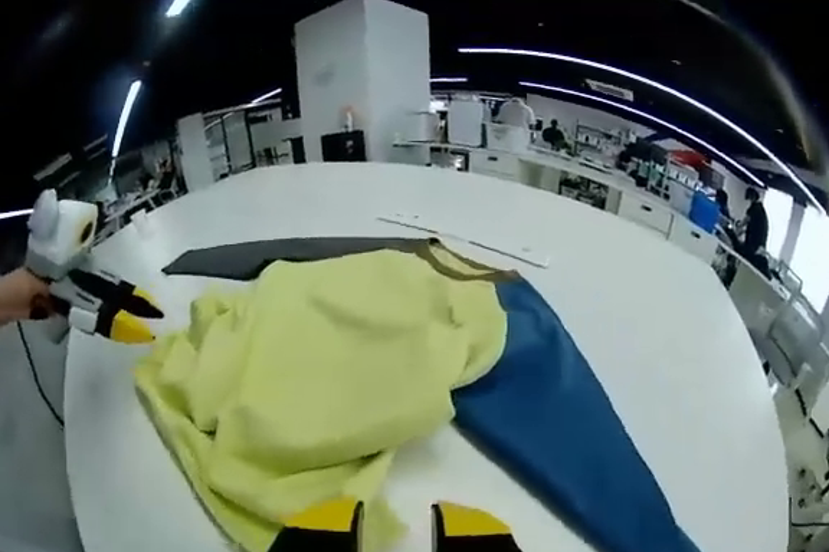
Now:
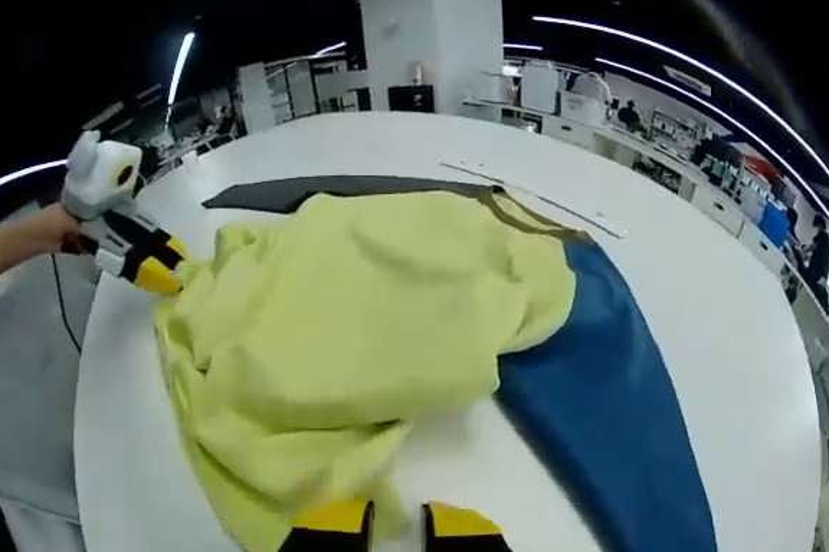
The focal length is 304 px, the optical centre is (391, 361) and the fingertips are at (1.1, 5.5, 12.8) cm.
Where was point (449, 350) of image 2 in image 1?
[413, 393]
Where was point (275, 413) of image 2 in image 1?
[278, 458]
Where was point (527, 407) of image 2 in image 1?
[482, 429]
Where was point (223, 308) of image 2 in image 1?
[212, 375]
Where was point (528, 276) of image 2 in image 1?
[467, 321]
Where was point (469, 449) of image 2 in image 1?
[440, 467]
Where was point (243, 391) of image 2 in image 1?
[251, 444]
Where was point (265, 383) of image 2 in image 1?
[268, 433]
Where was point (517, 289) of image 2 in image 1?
[459, 334]
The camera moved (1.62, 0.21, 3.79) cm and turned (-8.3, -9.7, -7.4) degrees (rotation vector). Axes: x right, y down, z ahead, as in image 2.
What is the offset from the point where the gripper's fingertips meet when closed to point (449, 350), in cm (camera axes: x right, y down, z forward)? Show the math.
Same point in image 1: (413, 393)
Lens distortion: small
With the camera's turn undone = (413, 393) rotated by (8.3, 9.7, 7.4) degrees = (464, 355)
Parallax in x = 464 - 449 = 15 px
Pixels from centre = 464 - 391 = 73 px
Depth = (focal length · move right - pixels from centre · move ahead) / parallax = (304 · 1.62 - 73 · 3.79) / 15 = (492.48 - 276.67) / 15 = 215.81 / 15 = 14.4 cm
Right of the camera = (x - centre x) · depth / focal length = (449 - 391) · 14.4 / 304 = 2.7 cm
Down from the camera = (y - centre y) · depth / focal length = (350 - 361) · 14.4 / 304 = -0.5 cm
From the fingertips = (right, down, depth) - fingertips = (2.7, -0.5, 14.4) - (1.1, 5.5, 12.8) = (1.6, -6.0, 1.6) cm
Between the fingers? no
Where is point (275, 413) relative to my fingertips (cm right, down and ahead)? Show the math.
Same point in image 1: (278, 458)
Lens distortion: small
With the camera's turn undone = (278, 458) rotated by (8.3, 9.7, 7.4) degrees = (328, 397)
Parallax in x = 328 - 275 = 53 px
Pixels from centre = 328 - 391 = -63 px
Depth = (focal length · move right - pixels from centre · move ahead) / parallax = (304 · 1.62 - (-63) · 3.79) / 53 = (492.48 - (-238.77)) / 53 = 731.25 / 53 = 13.8 cm
Right of the camera ≈ -5.6 cm
Down from the camera ≈ 2.5 cm
From the fingertips = (right, down, depth) - fingertips = (-5.6, 2.5, 13.8) - (1.1, 5.5, 12.8) = (-6.7, -3.0, 1.0) cm
Between the fingers? no
